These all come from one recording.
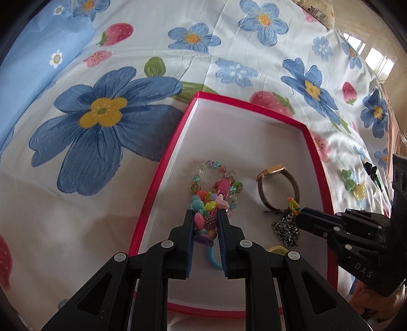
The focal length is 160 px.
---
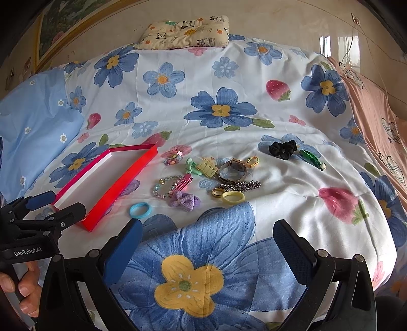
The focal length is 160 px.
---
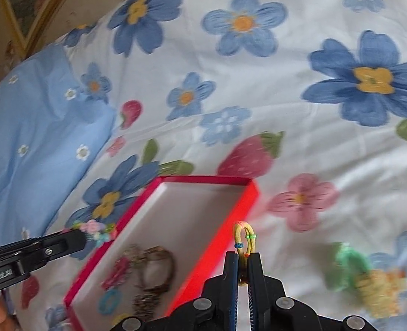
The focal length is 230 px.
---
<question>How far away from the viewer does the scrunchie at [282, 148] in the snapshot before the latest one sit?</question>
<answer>about 0.344 m</answer>
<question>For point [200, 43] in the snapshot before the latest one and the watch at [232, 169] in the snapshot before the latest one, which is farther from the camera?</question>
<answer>point [200, 43] in the snapshot before the latest one</answer>
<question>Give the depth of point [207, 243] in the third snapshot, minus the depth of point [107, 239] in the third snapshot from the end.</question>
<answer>0.147 m</answer>
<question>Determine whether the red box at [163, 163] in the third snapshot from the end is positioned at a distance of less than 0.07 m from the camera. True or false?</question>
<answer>false</answer>
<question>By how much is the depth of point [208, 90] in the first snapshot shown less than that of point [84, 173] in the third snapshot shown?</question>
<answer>0.386 m</answer>
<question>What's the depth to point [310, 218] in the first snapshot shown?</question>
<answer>about 0.129 m</answer>
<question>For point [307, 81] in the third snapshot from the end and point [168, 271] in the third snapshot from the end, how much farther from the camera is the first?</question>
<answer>about 0.336 m</answer>
